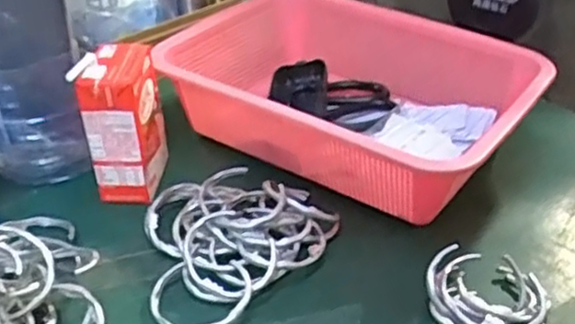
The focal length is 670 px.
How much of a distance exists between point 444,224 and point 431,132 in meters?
0.092

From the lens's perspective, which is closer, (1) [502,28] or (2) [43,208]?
(2) [43,208]

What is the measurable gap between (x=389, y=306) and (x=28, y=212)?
0.976 feet

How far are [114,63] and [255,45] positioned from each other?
7.49 inches

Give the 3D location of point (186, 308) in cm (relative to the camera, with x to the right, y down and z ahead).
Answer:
(-6.6, 9.6, 43.9)

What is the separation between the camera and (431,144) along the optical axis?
551 millimetres

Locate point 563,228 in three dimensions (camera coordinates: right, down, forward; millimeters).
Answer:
(212, 51, 504)

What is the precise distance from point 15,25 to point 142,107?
0.119 m

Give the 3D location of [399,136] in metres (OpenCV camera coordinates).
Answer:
(0.093, -0.021, 0.550)

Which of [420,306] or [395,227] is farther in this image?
[395,227]

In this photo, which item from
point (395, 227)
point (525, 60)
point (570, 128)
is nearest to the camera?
point (395, 227)

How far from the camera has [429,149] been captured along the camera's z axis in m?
0.548

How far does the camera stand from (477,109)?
0.592 metres

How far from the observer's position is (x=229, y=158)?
587mm

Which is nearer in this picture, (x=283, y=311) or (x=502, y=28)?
(x=283, y=311)

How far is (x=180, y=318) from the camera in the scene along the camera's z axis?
0.433 m

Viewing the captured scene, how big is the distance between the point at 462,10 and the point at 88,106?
394 millimetres

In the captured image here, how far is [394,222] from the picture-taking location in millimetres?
507

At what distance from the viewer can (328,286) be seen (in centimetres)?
45.7

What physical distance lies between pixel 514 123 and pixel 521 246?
0.091 meters

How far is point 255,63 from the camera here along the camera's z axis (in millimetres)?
660

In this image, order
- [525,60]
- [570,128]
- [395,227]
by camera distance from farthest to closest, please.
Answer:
[570,128] > [525,60] > [395,227]

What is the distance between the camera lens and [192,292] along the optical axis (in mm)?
446
